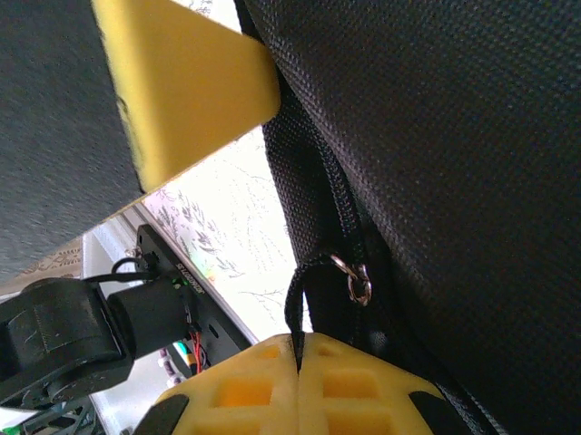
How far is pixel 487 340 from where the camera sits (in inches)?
2.58

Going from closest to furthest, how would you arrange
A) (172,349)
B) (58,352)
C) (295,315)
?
(295,315) < (58,352) < (172,349)

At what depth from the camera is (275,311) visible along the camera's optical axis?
0.259 m

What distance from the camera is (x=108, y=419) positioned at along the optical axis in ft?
2.192

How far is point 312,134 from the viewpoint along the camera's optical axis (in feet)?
0.293

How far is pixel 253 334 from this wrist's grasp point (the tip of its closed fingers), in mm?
205

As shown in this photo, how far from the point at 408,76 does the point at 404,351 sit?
0.059 meters

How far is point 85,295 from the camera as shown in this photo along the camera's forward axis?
0.903ft

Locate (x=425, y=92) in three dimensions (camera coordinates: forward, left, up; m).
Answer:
(0.065, -0.024, 0.023)

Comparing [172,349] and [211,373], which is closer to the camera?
[211,373]

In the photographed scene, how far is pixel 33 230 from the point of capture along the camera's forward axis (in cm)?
6.1

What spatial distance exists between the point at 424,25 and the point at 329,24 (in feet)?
0.061

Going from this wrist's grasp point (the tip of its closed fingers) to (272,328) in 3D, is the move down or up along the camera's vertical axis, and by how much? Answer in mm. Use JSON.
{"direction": "down", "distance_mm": 48}

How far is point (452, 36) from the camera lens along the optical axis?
63mm

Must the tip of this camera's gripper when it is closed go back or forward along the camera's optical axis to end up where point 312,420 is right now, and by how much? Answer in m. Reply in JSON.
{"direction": "back", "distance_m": 0.037}

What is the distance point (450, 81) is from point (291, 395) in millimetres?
64

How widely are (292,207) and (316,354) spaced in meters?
0.037

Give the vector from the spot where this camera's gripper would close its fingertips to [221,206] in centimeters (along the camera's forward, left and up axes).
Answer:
(19.2, 5.9, 4.4)

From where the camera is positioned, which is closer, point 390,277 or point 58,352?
point 390,277

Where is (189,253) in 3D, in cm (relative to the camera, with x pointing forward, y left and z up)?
(33.7, 9.9, -3.4)

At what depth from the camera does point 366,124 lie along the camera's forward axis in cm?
7.1

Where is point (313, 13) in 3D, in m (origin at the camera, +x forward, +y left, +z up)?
(0.073, -0.004, 0.042)

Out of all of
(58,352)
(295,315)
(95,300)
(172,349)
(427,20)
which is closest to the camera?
(427,20)

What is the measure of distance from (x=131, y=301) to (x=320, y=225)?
0.863 feet

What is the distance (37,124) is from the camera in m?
0.057

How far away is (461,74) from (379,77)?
0.015 metres

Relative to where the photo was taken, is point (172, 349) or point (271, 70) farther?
point (172, 349)
